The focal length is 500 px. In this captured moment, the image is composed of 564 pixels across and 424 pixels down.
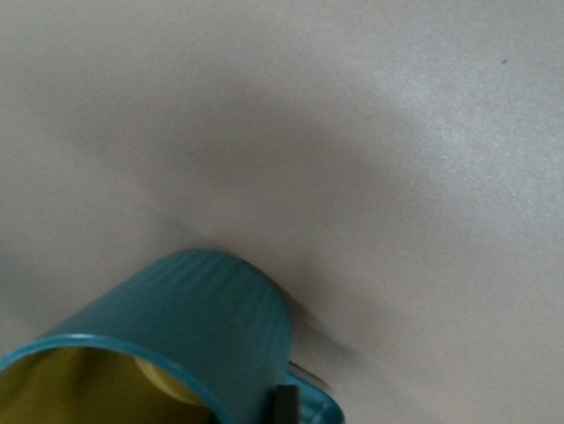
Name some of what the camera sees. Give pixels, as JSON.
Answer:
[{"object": "cup", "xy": [151, 365]}]

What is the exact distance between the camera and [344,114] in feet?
0.610

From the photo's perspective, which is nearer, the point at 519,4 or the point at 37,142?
the point at 519,4

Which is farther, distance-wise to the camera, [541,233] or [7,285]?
[7,285]

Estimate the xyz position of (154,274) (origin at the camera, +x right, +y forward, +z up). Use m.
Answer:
(-0.043, 0.167, -0.021)

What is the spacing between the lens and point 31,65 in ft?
0.657

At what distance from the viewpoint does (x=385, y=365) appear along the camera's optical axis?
201 mm

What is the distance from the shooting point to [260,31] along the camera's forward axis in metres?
0.185

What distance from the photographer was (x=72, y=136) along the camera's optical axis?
20.3cm

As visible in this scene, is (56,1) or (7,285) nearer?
(56,1)

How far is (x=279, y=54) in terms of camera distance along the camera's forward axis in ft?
0.610

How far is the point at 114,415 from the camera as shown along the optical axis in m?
0.189

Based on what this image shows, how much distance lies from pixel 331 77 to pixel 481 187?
0.069 m

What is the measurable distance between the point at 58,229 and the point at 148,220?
0.041m

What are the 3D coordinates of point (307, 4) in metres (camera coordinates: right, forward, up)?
(0.009, 0.181, 0.075)

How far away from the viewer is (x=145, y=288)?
15.3cm

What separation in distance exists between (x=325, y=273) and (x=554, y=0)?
0.414ft

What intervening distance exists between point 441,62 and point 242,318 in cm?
11.4
